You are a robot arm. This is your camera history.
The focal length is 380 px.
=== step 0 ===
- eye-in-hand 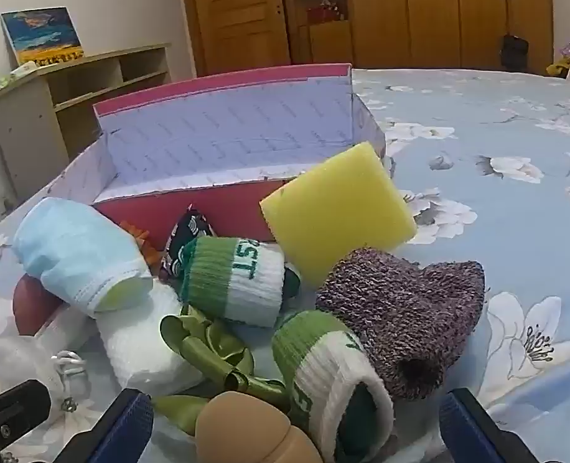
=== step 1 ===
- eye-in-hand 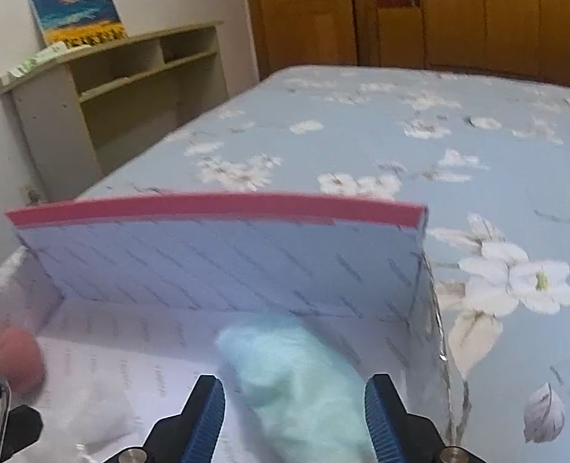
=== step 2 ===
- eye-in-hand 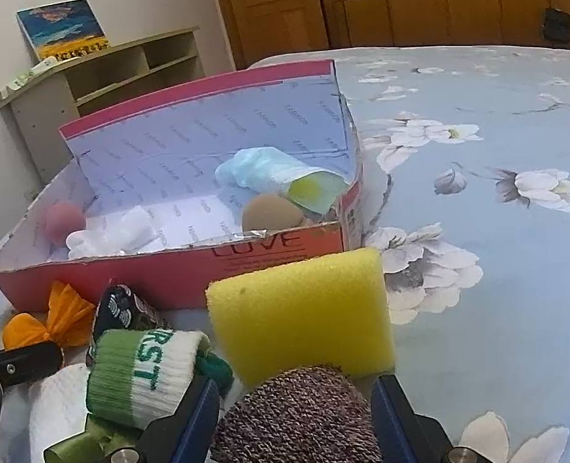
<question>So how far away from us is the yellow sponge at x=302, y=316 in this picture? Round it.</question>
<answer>14 centimetres</answer>
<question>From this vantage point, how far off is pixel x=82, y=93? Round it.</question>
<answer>152 centimetres</answer>
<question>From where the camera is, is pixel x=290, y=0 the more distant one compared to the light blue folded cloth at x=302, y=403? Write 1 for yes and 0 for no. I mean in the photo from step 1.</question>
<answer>1</answer>
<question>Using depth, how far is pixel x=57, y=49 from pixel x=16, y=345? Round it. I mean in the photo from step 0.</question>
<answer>194 centimetres</answer>
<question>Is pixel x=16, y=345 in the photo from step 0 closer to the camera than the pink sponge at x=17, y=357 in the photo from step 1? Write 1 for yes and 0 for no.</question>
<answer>1</answer>
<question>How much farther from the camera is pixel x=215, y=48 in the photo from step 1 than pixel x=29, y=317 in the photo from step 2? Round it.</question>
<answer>168 centimetres</answer>
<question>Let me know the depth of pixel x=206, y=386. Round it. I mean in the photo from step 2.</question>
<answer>10 centimetres</answer>
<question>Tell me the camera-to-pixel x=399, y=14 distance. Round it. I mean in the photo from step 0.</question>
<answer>238 centimetres</answer>
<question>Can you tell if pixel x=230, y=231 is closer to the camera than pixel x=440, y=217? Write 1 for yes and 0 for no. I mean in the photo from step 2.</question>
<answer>0</answer>
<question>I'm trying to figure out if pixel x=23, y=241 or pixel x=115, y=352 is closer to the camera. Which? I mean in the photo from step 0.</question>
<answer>Pixel x=115, y=352</answer>
